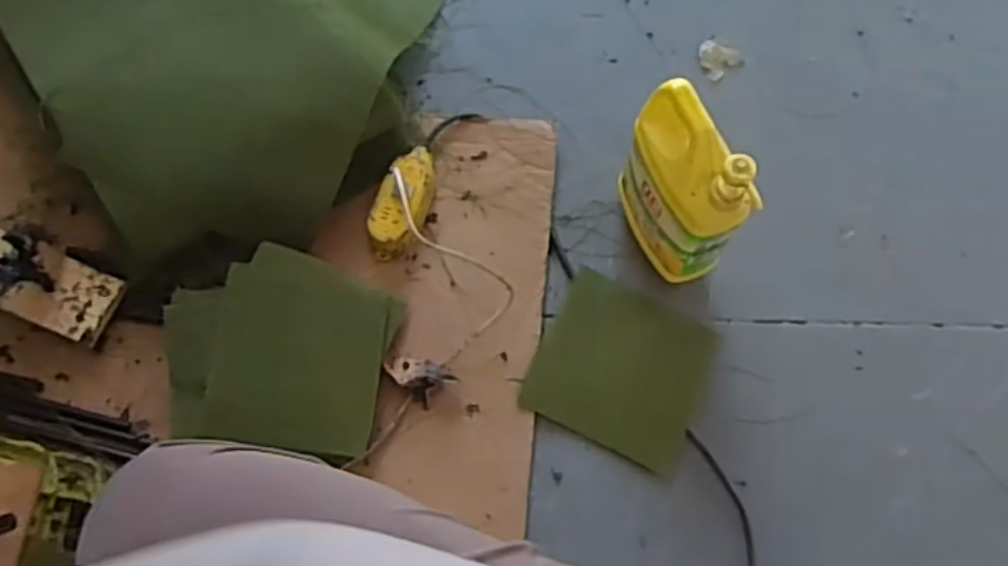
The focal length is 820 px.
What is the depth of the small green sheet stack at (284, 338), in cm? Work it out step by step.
Endpoints: (163, 321), (404, 321)
True size ~ 26.4 cm
Size in the image = 404 - 163 = 241 px
Distance from the camera = focal length * true size / size in the image = 820 * 26.4 / 241 = 89.8 cm
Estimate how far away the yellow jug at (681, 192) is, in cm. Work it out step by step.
Endpoints: (641, 107), (740, 226)
True size ~ 15.8 cm
Size in the image = sqrt((740 - 641)**2 + (226 - 107)**2) = 155 px
Distance from the camera = focal length * true size / size in the image = 820 * 15.8 / 155 = 83.6 cm
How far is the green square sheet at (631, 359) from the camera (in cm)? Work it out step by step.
Endpoints: (545, 331), (698, 406)
True size ~ 18.9 cm
Size in the image = sqrt((698 - 545)**2 + (406 - 331)**2) = 170 px
Distance from the camera = focal length * true size / size in the image = 820 * 18.9 / 170 = 91.2 cm
